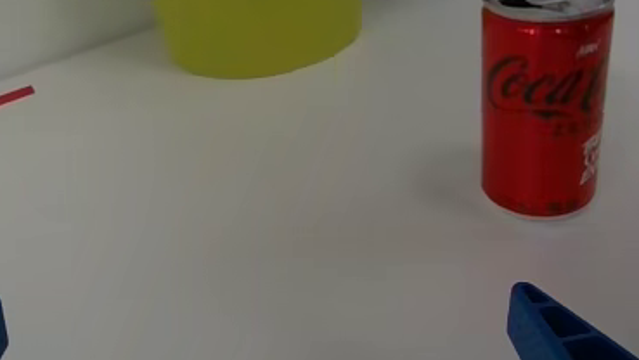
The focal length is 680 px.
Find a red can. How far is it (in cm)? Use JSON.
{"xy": [542, 56], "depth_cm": 27.2}
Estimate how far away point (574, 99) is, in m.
0.279
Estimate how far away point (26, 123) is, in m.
0.488
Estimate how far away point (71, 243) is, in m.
0.355
